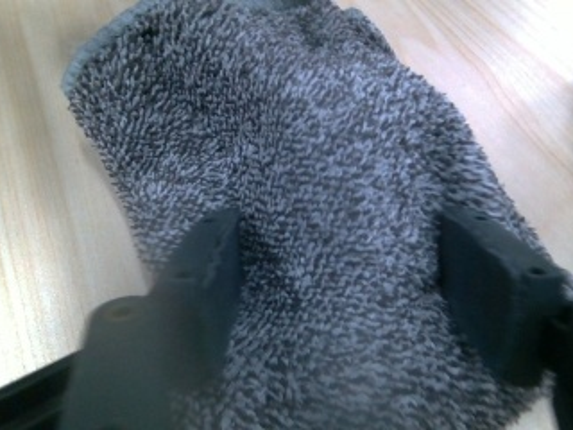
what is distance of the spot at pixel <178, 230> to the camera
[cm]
about 10.0cm
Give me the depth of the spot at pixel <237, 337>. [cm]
about 8.8cm
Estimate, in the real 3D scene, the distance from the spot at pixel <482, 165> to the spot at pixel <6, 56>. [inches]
about 7.7in
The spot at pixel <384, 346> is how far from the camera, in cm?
about 8.5cm
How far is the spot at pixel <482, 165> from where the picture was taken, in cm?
about 9.8cm
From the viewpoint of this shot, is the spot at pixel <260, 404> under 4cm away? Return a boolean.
false
